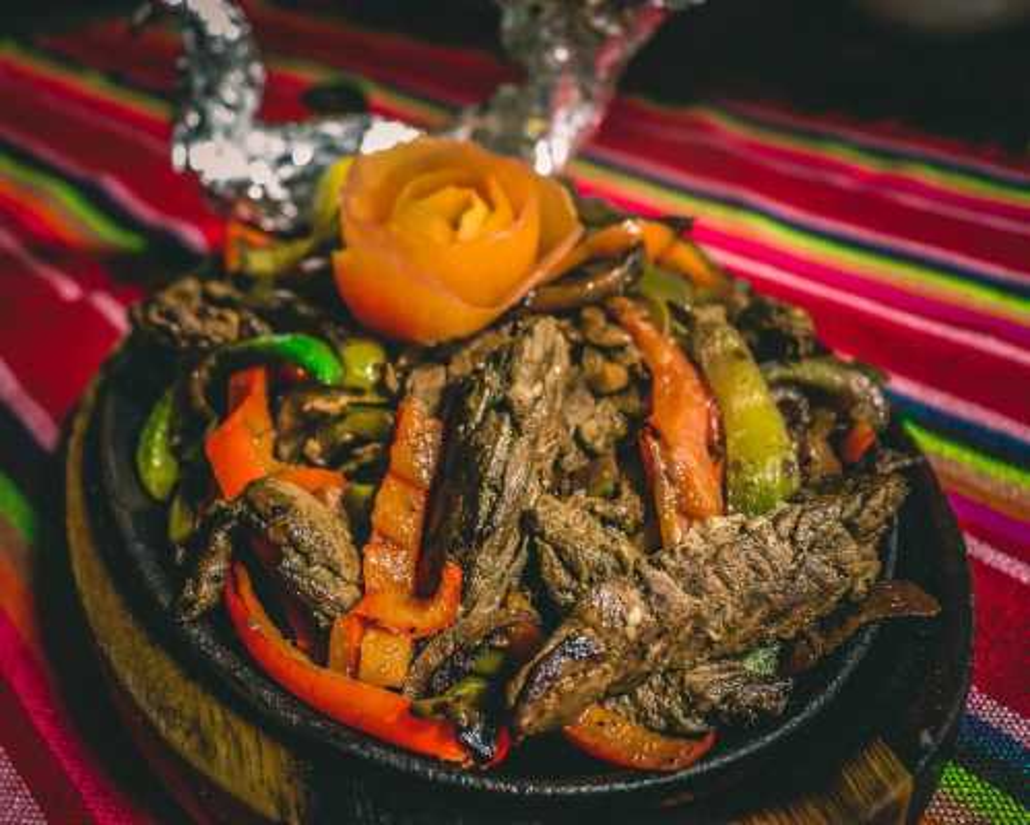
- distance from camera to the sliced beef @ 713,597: 15 in
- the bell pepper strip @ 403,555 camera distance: 15 in
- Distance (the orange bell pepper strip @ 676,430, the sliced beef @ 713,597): 2 in
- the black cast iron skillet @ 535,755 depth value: 14 in
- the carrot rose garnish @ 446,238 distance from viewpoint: 17 in
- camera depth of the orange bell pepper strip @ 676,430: 16 in
